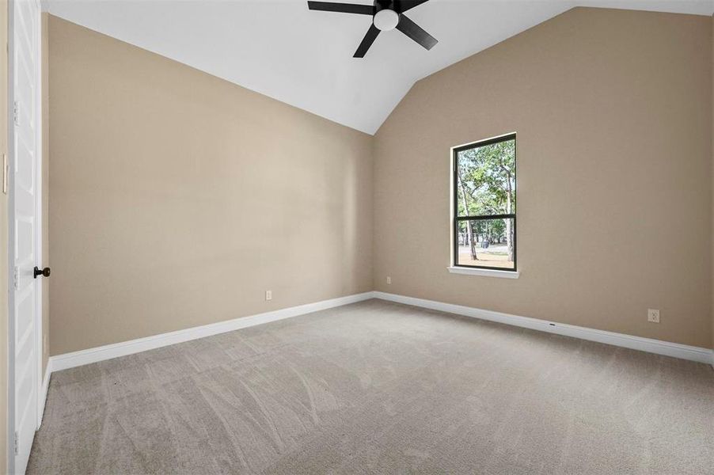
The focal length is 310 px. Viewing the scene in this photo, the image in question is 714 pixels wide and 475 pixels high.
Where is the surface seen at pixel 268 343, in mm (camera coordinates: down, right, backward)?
(1085, -899, -3170)

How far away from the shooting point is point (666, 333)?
283 centimetres

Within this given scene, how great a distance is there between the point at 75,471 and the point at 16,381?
0.64m

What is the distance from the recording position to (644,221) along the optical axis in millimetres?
2920

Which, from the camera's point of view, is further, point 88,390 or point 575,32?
point 575,32

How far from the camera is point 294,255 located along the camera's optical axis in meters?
4.27

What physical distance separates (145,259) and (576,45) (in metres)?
4.91

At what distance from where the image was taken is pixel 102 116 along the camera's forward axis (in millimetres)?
2775

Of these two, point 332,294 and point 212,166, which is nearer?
point 212,166

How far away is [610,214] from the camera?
3098 mm

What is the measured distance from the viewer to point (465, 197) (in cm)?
436

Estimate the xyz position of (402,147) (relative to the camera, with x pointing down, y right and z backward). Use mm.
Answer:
(-1438, 729, -4980)

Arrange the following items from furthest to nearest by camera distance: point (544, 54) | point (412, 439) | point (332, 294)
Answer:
point (332, 294) → point (544, 54) → point (412, 439)

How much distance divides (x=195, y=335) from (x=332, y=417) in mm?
2101

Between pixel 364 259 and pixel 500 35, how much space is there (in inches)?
141

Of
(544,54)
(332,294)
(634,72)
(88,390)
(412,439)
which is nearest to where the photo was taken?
(412,439)

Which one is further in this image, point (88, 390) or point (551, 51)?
point (551, 51)

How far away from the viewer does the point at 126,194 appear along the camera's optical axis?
114 inches

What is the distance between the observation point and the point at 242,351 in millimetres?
2992

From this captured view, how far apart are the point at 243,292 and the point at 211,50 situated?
8.68ft

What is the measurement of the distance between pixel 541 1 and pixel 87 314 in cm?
533

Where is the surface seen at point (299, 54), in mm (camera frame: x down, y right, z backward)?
(-2145, -672, -3641)

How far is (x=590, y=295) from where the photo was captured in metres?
3.22
